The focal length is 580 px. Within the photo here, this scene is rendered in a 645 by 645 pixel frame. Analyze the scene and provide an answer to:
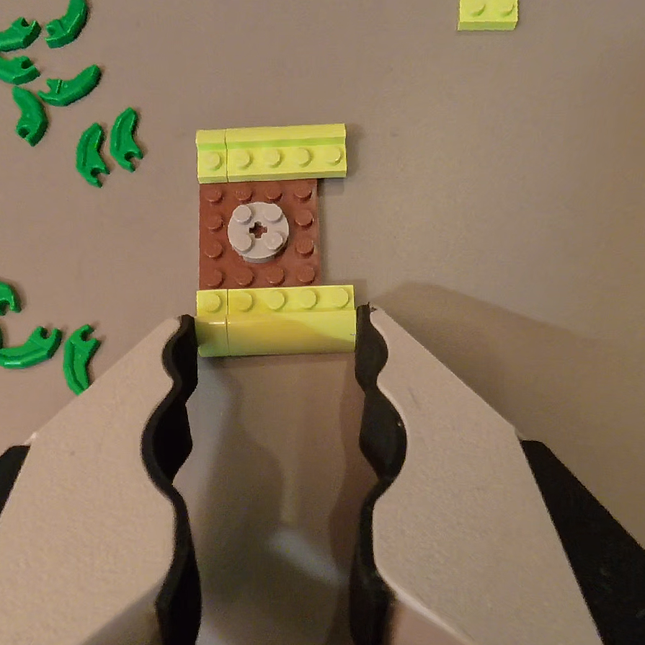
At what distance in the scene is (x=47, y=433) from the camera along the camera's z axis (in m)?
0.093

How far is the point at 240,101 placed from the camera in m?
0.177

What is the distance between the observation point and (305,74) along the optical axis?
0.179 m

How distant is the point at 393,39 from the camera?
0.182m

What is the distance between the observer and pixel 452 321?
155 mm

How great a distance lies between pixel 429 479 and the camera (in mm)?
87

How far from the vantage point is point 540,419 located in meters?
0.146

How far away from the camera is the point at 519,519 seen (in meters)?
0.081
